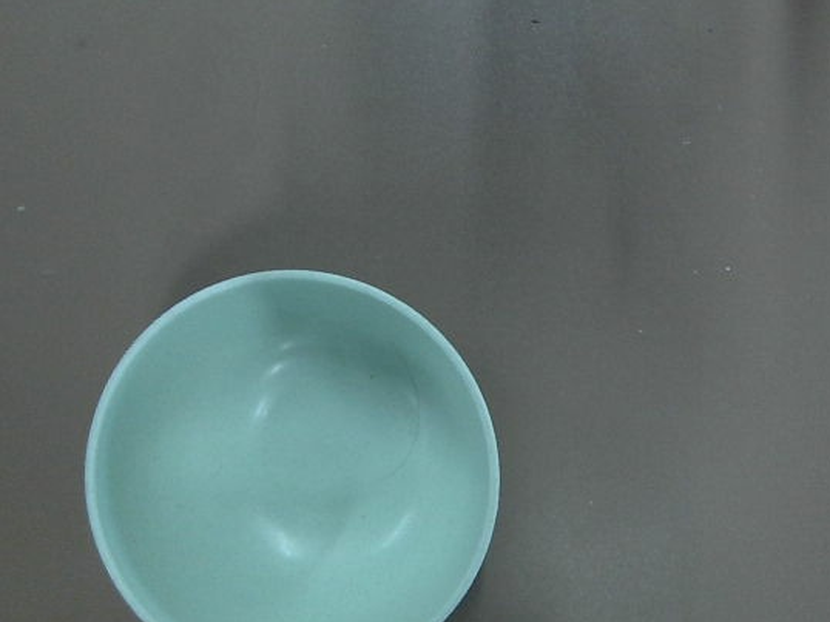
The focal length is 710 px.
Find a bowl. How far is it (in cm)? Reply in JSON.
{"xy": [293, 479], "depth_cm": 28.2}
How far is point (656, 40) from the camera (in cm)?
28.7
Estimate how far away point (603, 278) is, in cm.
28.7
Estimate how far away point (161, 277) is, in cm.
28.8
